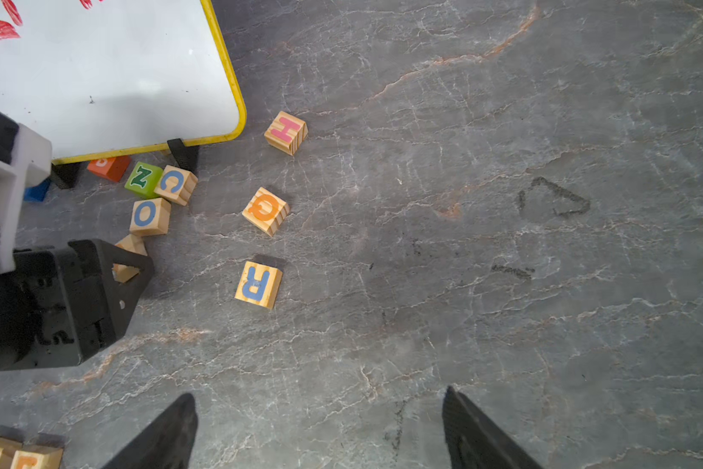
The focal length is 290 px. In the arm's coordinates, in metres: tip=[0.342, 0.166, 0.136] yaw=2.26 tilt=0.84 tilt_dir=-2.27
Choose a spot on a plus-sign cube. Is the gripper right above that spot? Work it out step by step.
Plus-sign cube: at (286, 132)
Going straight down, the gripper lands at: (351, 385)
Error right in the picture ≈ -0.054 m
Error up in the picture ≈ 0.204 m
Picture right, in the arm's axes = (cos(yaw), sin(yaw)) = (cos(2.26), sin(2.26)) = (-0.636, 0.772)
Picture up, in the arm's axes = (-sin(yaw), cos(yaw)) = (-0.772, -0.636)
Move = error right · picture right + error up · picture up = -0.054 · (-0.636, 0.772) + 0.204 · (-0.772, -0.636) = (-0.123, -0.171) m
New position = tip + move = (0.342, 0.166) + (-0.123, -0.171) = (0.219, -0.005) m
Length of the move = √((-0.123)² + (-0.171)²) = 0.211 m
Lined up (within 0.02 m)? 0.211 ≥ 0.02, so no
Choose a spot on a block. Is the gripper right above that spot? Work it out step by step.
Block: at (258, 288)
Going straight down, the gripper lands at: (351, 385)
Error right in the picture ≈ -0.072 m
Error up in the picture ≈ 0.066 m
Picture right, in the arm's axes = (cos(yaw), sin(yaw)) = (cos(2.26), sin(2.26)) = (-0.636, 0.772)
Picture up, in the arm's axes = (-sin(yaw), cos(yaw)) = (-0.772, -0.636)
Move = error right · picture right + error up · picture up = -0.072 · (-0.636, 0.772) + 0.066 · (-0.772, -0.636) = (-0.005, -0.098) m
New position = tip + move = (0.342, 0.166) + (-0.005, -0.098) = (0.337, 0.068) m
Length of the move = √((-0.005)² + (-0.098)²) = 0.098 m
Lined up (within 0.02 m)? 0.098 ≥ 0.02, so no
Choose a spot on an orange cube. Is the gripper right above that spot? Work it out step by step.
Orange cube: at (111, 167)
Going straight down, the gripper lands at: (351, 385)
Error right in the picture ≈ -0.241 m
Error up in the picture ≈ 0.187 m
Picture right, in the arm's axes = (cos(yaw), sin(yaw)) = (cos(2.26), sin(2.26)) = (-0.636, 0.772)
Picture up, in the arm's axes = (-sin(yaw), cos(yaw)) = (-0.772, -0.636)
Move = error right · picture right + error up · picture up = -0.241 · (-0.636, 0.772) + 0.187 · (-0.772, -0.636) = (0.009, -0.305) m
New position = tip + move = (0.342, 0.166) + (0.009, -0.305) = (0.351, -0.139) m
Length of the move = √(0.009² + (-0.305)²) = 0.305 m
Lined up (within 0.02 m)? 0.305 ≥ 0.02, so no
